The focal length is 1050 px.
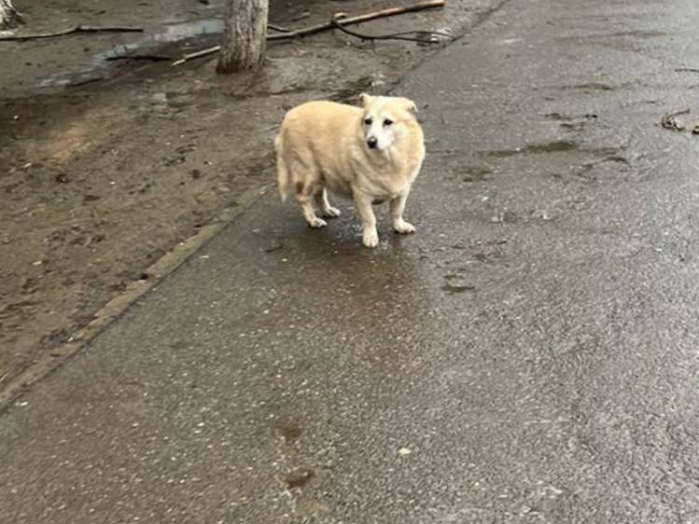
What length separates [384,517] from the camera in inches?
135

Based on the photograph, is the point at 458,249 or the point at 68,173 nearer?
the point at 458,249

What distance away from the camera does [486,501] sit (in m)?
3.47

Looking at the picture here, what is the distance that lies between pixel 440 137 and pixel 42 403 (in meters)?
3.40

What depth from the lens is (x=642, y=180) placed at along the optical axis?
5890mm

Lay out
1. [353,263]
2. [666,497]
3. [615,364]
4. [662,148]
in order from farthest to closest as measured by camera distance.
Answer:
[662,148], [353,263], [615,364], [666,497]

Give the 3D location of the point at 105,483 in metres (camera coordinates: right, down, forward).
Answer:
(-0.84, 0.77, 3.73)

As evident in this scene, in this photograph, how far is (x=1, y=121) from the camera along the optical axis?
7502 mm

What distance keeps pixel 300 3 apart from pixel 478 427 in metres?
7.64

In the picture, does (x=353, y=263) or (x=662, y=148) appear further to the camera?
(x=662, y=148)

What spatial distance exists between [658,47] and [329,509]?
6.11m

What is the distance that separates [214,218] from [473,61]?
3352 millimetres

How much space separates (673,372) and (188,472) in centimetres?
189

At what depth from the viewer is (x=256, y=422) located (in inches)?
157

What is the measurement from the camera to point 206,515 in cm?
352

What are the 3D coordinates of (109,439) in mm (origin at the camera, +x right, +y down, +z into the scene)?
(-886, 655, 3966)

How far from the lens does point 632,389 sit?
13.1 ft

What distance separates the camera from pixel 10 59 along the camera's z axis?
906cm

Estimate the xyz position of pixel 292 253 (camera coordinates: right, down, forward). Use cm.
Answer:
(-29, -5, 533)

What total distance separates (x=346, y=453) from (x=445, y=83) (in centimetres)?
455

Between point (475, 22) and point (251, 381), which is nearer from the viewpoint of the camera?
point (251, 381)

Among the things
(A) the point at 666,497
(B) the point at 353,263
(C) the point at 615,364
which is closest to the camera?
(A) the point at 666,497

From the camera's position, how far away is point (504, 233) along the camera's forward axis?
537 cm
